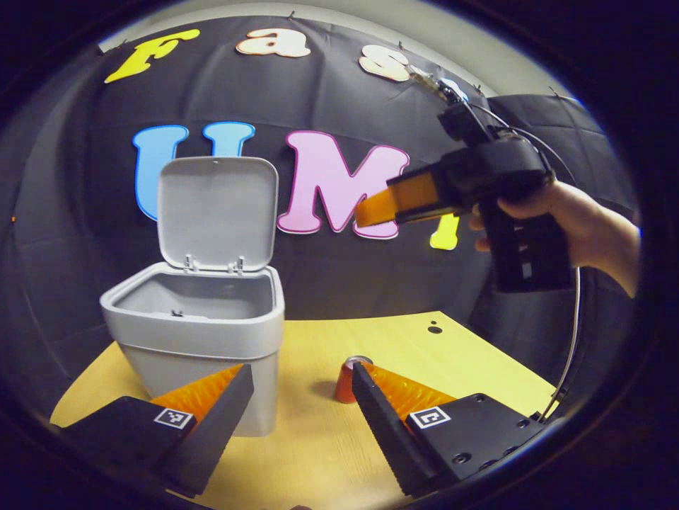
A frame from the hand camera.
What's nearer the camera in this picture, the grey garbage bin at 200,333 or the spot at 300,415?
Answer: the grey garbage bin at 200,333
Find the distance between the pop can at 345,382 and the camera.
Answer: 35.8 centimeters
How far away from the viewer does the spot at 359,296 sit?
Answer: 72.5 centimeters
